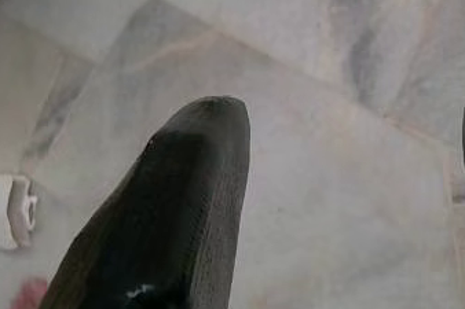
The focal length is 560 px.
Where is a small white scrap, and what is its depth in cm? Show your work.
Pixel: (7, 210)
Endpoints: (1, 250), (10, 175)
Size in the image = sqrt((10 - 1)^2 + (250 - 175)^2) = 76 px
True size ≈ 10.9 cm
Depth = focal length * true size / size in the image = 560 * 10.9 / 76 = 80.3 cm
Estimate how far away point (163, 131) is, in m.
0.079
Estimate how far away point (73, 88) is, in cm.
78.8
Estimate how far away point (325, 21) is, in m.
0.677
